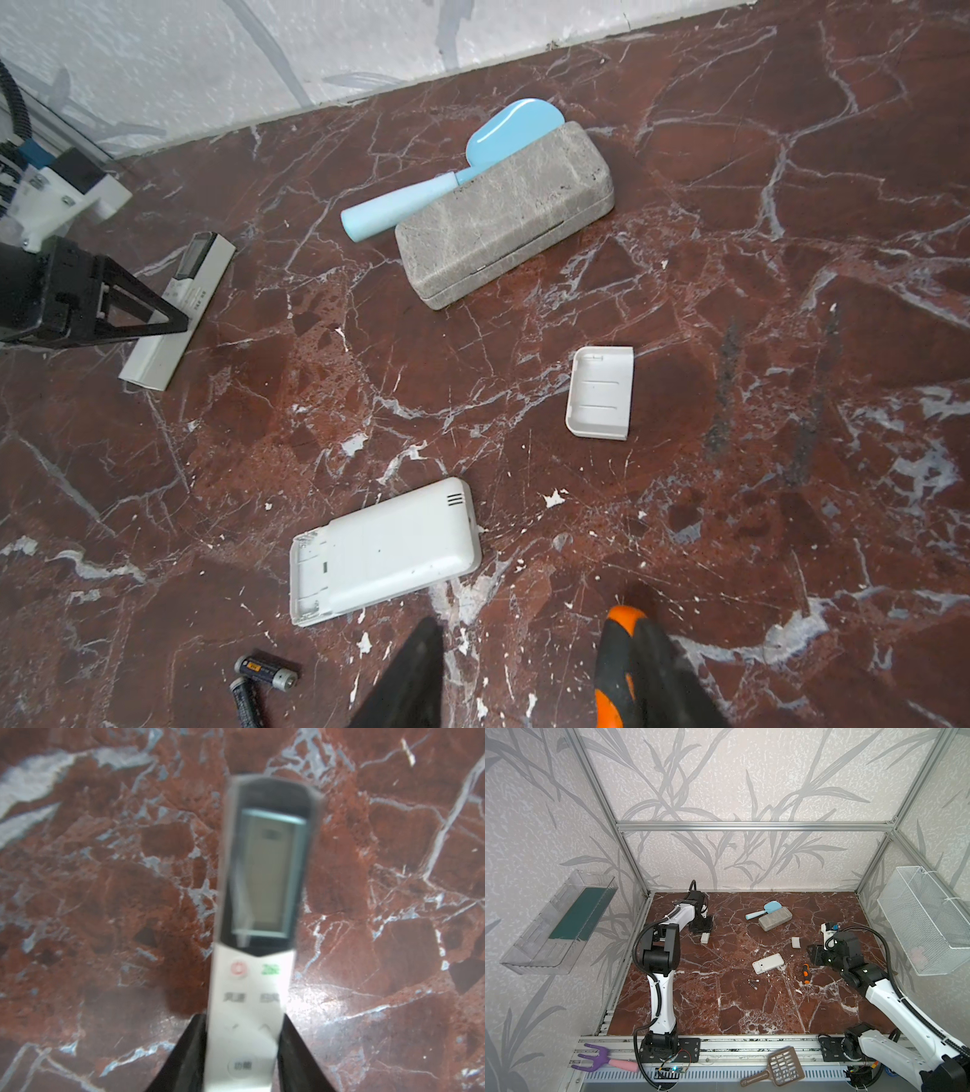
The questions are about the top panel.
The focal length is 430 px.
The arm's lateral step to align the jaws with the wide white remote at [384, 552] is 0.09 m left.
Comparing distances from the fingertips to the white battery cover at [601, 394] and to the orange-handled screwdriver at [611, 674], the shorter one belongs to the orange-handled screwdriver.
Depth-wise, along the approach, the wide white remote at [384, 552] lies in front of the fingers by 0.13 m.
